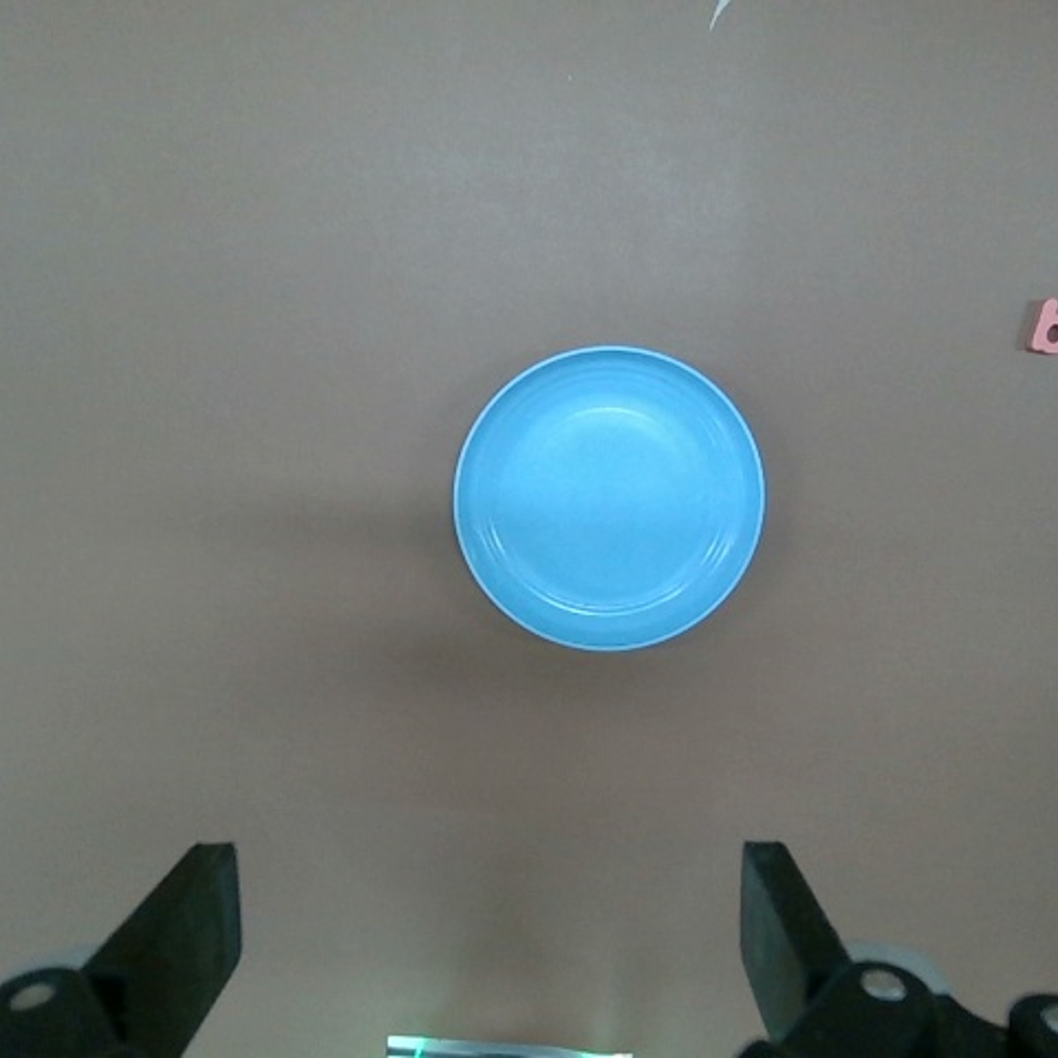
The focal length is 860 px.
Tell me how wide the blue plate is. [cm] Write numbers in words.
Twenty centimetres.

